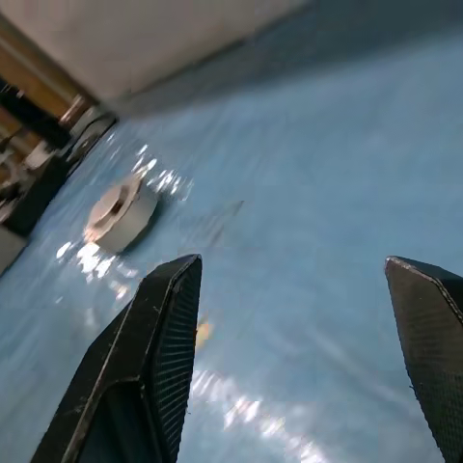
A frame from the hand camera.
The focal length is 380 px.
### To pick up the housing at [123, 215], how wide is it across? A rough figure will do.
about 8 centimetres

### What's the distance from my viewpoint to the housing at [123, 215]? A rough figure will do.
about 39 centimetres

